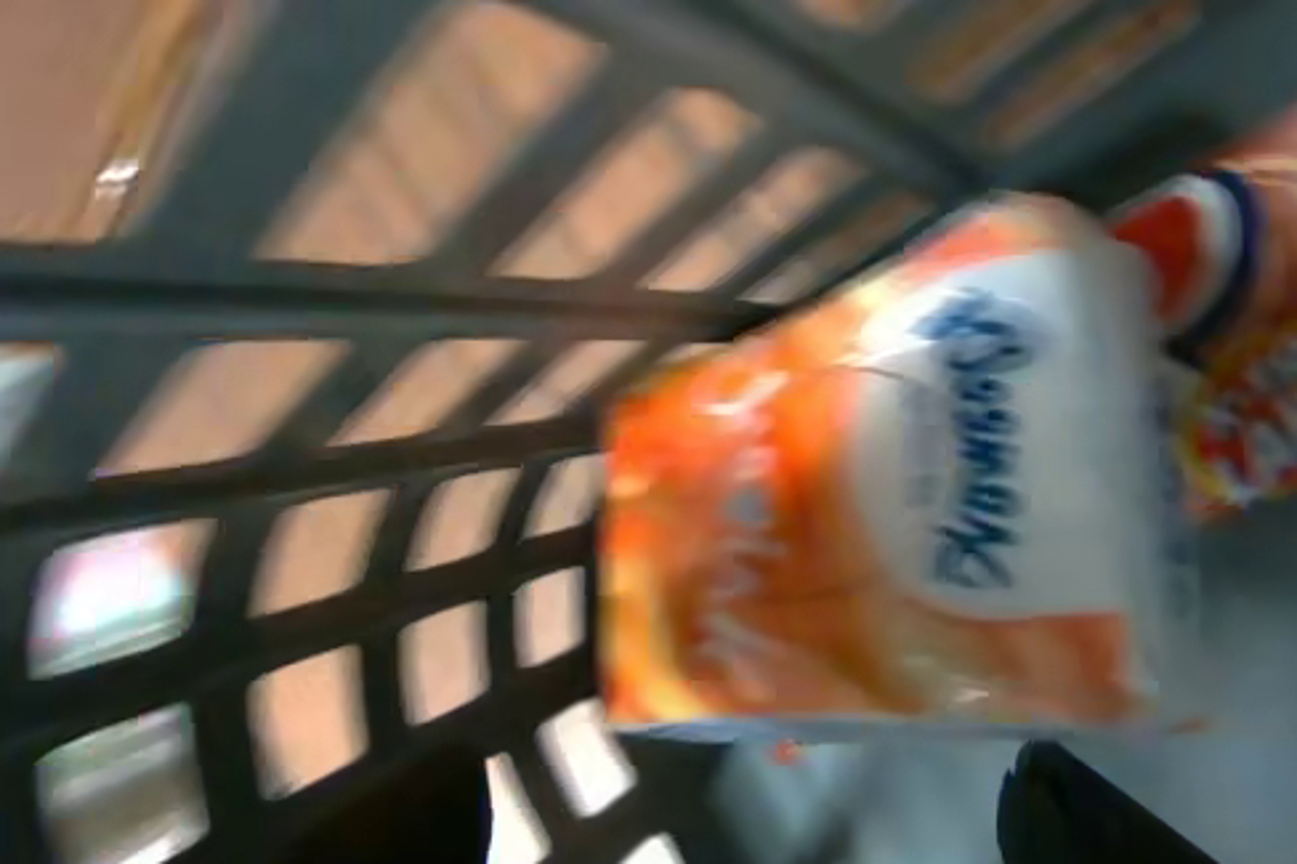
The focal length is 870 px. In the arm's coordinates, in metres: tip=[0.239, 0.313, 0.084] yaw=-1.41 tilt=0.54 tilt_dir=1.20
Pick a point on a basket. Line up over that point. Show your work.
Basket: at (285, 296)
Going straight down, the gripper lands at: (769, 749)
Gap right in the picture ≈ -0.028 m
Gap up in the picture ≈ 0.053 m
Picture right, in the arm's axes = (cos(yaw), sin(yaw)) = (cos(-1.41), sin(-1.41)) = (0.160, -0.987)
Picture up, in the arm's axes = (-sin(yaw), cos(yaw)) = (0.987, 0.160)
Move = gap right · picture right + gap up · picture up = -0.028 · (0.160, -0.987) + 0.053 · (0.987, 0.160) = (0.048, 0.036) m
New position = tip + move = (0.239, 0.313) + (0.048, 0.036) = (0.287, 0.349) m
Length of the move = √(0.048² + 0.036²) = 0.060 m
Lined up to begin with (within 0.02 m)? 0.060 ≥ 0.02, so no
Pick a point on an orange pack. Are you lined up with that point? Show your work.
Orange pack: at (907, 506)
Going straight down, the gripper lands at: (769, 749)
Gap right in the picture ≈ 0.016 m
Gap up in the picture ≈ 0.033 m
Picture right, in the arm's axes = (cos(yaw), sin(yaw)) = (cos(-1.41), sin(-1.41)) = (0.160, -0.987)
Picture up, in the arm's axes = (-sin(yaw), cos(yaw)) = (0.987, 0.160)
Move = gap right · picture right + gap up · picture up = 0.016 · (0.160, -0.987) + 0.033 · (0.987, 0.160) = (0.035, -0.011) m
New position = tip + move = (0.239, 0.313) + (0.035, -0.011) = (0.274, 0.302) m
Length of the move = √(0.035² + (-0.011)²) = 0.037 m
Lined up (within 0.02 m)? 0.037 ≥ 0.02, so no
